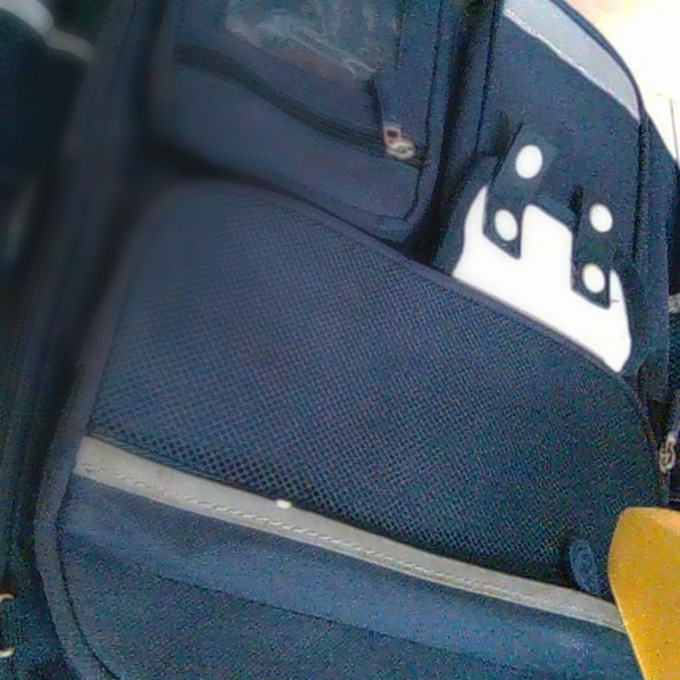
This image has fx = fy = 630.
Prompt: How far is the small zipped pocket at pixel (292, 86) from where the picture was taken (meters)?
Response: 0.252

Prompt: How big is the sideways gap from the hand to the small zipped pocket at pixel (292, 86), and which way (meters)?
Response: 0.001 left

